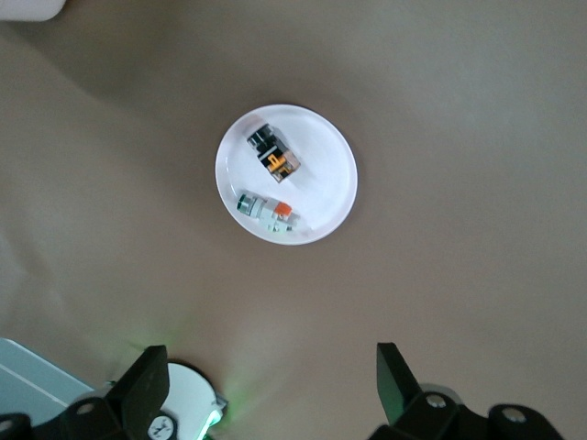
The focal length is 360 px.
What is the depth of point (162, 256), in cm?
56.2
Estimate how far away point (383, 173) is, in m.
0.442
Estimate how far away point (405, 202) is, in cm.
45.0
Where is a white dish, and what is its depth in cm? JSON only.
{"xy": [321, 190], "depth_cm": 45.9}
